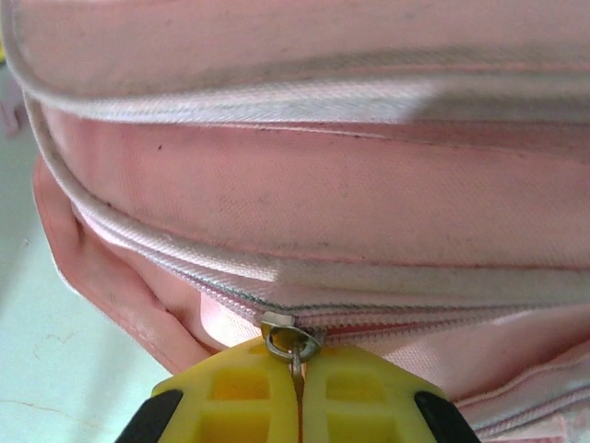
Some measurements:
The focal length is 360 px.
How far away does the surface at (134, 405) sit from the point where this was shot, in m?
0.232 meters
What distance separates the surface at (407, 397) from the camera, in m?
0.062 meters
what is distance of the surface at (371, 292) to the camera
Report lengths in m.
0.070 meters
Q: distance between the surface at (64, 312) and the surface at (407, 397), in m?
0.256 meters
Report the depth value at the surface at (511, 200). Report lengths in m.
0.067 meters
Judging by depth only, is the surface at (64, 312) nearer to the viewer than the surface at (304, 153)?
No
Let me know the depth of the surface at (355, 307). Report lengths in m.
0.071 meters
